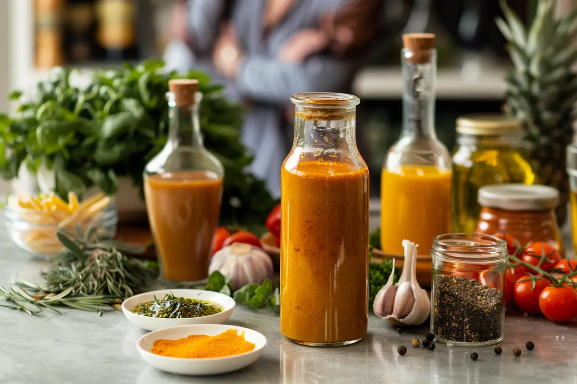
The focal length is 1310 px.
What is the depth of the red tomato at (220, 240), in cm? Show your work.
Endpoints: (228, 229), (211, 254)
True size ≈ 3.0 cm
Size in the image = sqrt((228 - 211)^2 + (254 - 229)^2) = 30 px
Distance from the camera = focal length * true size / size in the image = 1310 * 3.0 / 30 = 131.0 cm
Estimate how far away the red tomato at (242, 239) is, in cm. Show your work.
Endpoints: (222, 243), (261, 245)
True size ≈ 3.8 cm
Size in the image = sqrt((261 - 222)^2 + (245 - 243)^2) = 39 px
Distance from the camera = focal length * true size / size in the image = 1310 * 3.8 / 39 = 127.6 cm
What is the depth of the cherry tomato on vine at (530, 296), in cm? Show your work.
Endpoints: (531, 275), (531, 314)
True size ≈ 3.4 cm
Size in the image = 314 - 275 = 39 px
Distance from the camera = focal length * true size / size in the image = 1310 * 3.4 / 39 = 114.2 cm
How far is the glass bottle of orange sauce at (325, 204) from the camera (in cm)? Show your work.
Endpoints: (325, 92), (323, 345)
True size ≈ 20.7 cm
Size in the image = sqrt((325 - 323)^2 + (345 - 92)^2) = 253 px
Distance from the camera = focal length * true size / size in the image = 1310 * 20.7 / 253 = 107.2 cm
